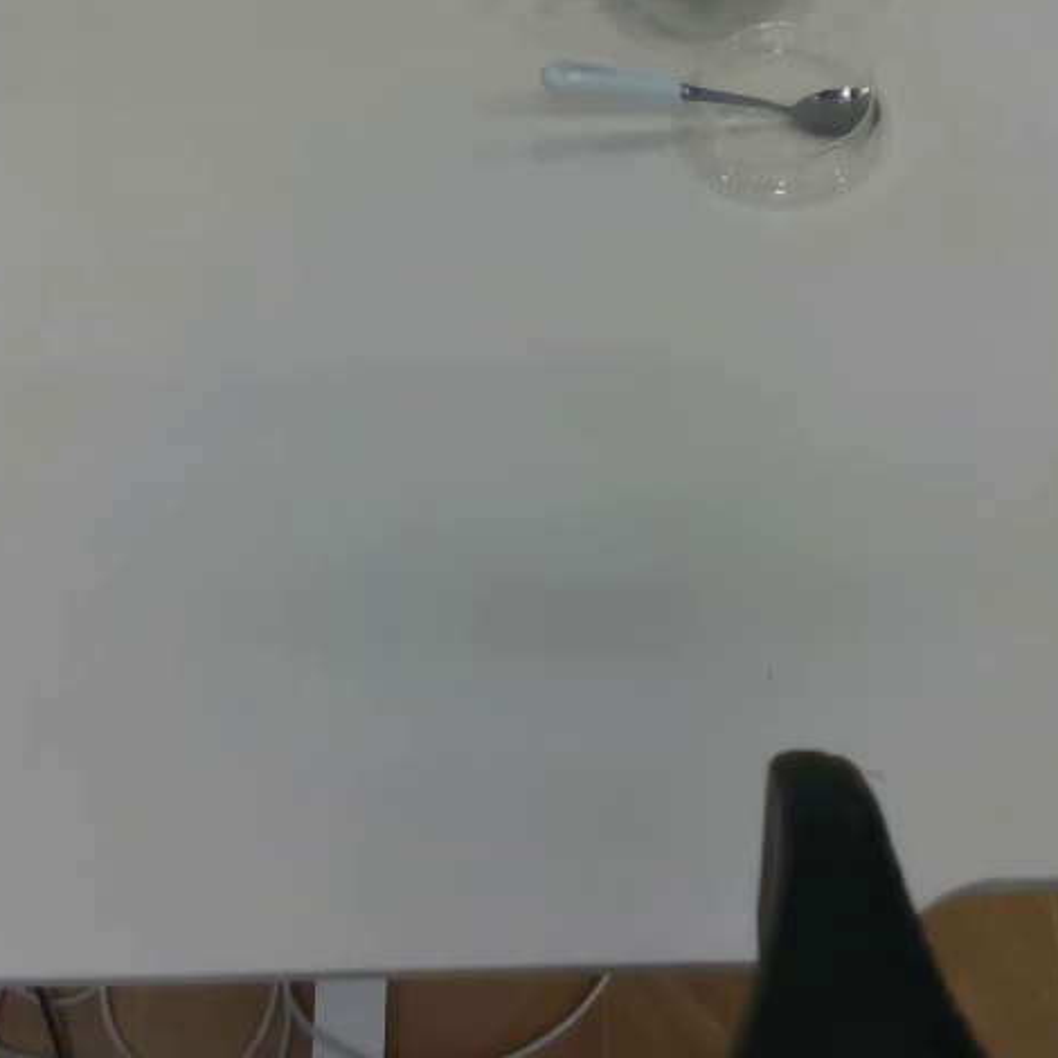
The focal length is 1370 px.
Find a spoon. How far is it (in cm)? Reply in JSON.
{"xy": [831, 111], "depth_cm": 58.3}
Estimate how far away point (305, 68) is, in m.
0.60
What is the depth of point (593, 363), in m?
0.53
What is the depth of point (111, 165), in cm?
57.8
